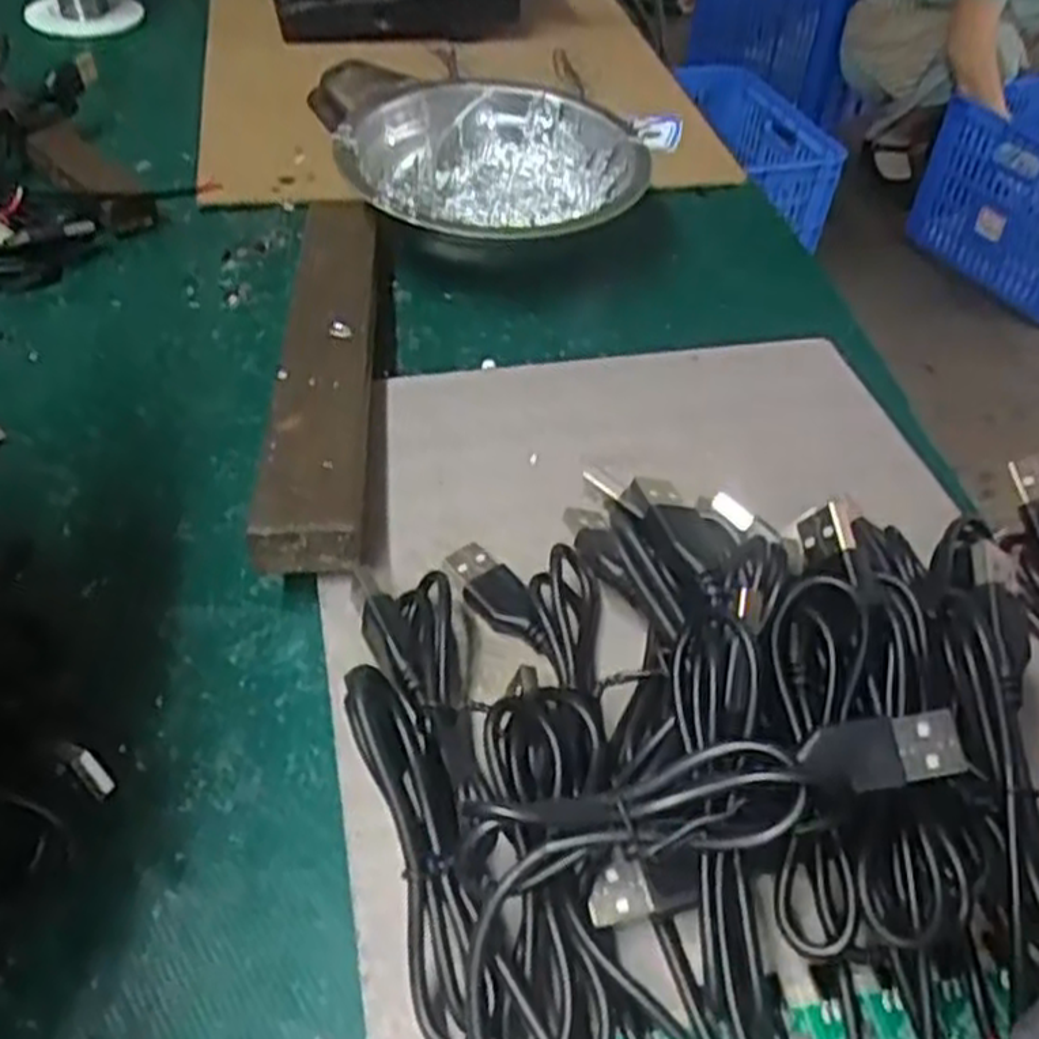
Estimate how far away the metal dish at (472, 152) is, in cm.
40.1
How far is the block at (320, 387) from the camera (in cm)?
33.6
